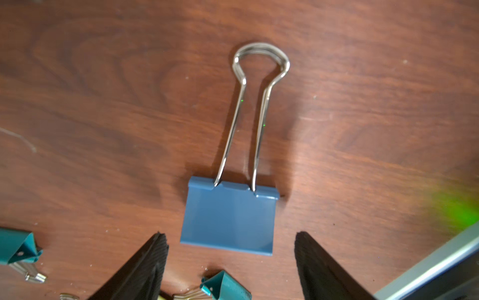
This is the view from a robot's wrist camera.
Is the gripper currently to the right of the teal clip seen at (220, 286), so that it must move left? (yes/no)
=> Yes
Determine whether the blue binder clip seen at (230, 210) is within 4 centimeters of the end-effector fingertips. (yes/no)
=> Yes
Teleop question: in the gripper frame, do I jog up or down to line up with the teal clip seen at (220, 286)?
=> Down
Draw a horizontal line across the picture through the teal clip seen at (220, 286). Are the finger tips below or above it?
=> Above
